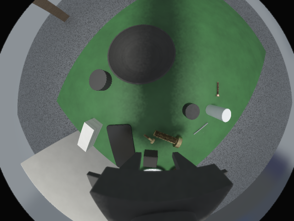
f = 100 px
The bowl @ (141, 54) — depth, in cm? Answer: ~20.8cm
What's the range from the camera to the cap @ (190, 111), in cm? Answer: ~20.1cm
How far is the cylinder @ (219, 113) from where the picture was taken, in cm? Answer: ~16.3cm
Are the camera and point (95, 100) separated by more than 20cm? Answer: Yes
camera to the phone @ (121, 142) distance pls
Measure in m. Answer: ~0.245m
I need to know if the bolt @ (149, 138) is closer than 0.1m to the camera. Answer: No
